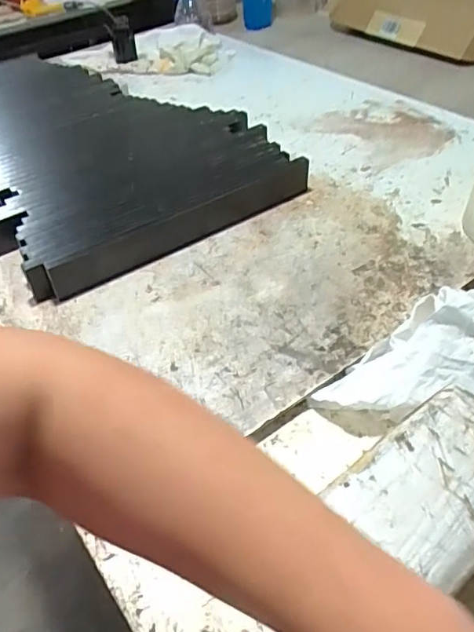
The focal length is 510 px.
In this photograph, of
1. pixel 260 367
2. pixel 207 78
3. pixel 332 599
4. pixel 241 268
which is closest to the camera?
pixel 332 599

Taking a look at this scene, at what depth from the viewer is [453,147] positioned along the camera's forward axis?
838 mm

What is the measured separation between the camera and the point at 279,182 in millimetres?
724

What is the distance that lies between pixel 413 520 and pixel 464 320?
0.632 ft

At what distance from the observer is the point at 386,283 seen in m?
0.61

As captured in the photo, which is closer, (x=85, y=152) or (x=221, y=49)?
(x=85, y=152)

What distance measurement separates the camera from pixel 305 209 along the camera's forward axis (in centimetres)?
72.9

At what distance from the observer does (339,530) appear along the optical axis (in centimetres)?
20.2

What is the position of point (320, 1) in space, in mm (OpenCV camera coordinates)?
(237, -893, 1472)

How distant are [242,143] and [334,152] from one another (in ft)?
0.53

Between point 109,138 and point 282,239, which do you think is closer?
point 282,239

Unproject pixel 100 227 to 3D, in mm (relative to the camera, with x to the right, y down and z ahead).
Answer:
(-173, -113, 643)

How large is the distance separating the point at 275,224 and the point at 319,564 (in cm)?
56.2

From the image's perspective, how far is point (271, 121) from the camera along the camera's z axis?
3.093 ft

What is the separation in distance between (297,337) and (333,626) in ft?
1.25

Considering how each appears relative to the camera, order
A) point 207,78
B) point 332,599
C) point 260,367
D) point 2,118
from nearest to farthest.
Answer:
1. point 332,599
2. point 260,367
3. point 2,118
4. point 207,78

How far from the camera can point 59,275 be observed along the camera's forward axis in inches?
23.66

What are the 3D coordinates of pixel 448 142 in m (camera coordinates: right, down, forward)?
(0.342, -0.281, 0.847)

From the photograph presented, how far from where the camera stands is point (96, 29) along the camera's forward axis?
7.030ft

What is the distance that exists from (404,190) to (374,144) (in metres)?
0.14

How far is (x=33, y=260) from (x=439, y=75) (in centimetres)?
98.1

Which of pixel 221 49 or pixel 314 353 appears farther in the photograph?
pixel 221 49

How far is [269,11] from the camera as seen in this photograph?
1.37 metres
